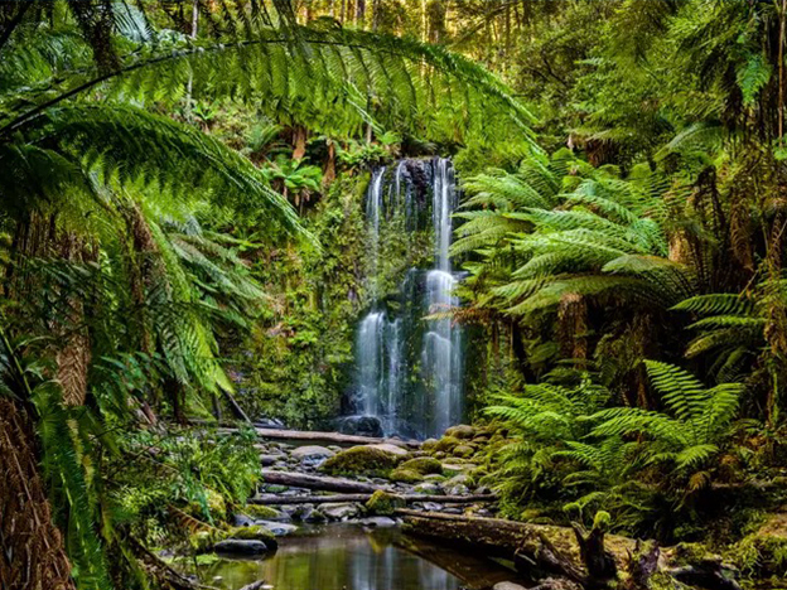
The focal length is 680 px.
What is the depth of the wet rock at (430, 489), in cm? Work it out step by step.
Opposite edges: (414, 488), (442, 488)
True size ≈ 26.9 cm
Apparent size = 442 − 414 = 28 px
Depth = focal length × true size ÷ apparent size = 680 × 26.9 ÷ 28 = 653.3 cm
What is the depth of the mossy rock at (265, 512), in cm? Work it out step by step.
Opposite edges: (243, 510), (281, 515)
True size ≈ 29.5 cm
Apparent size = √((281 − 243)² + (515 − 510)²) = 38 px
Depth = focal length × true size ÷ apparent size = 680 × 29.5 ÷ 38 = 527.9 cm
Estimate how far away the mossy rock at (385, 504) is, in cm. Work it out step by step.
Opposite edges: (368, 498), (403, 507)
True size ≈ 29.5 cm
Apparent size = √((403 − 368)² + (507 − 498)²) = 36 px
Depth = focal length × true size ÷ apparent size = 680 × 29.5 ÷ 36 = 557.2 cm
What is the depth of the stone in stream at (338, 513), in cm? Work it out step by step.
Opposite edges: (319, 513), (359, 510)
True size ≈ 31.8 cm
Apparent size = √((359 − 319)² + (513 − 510)²) = 40 px
Depth = focal length × true size ÷ apparent size = 680 × 31.8 ÷ 40 = 540.6 cm
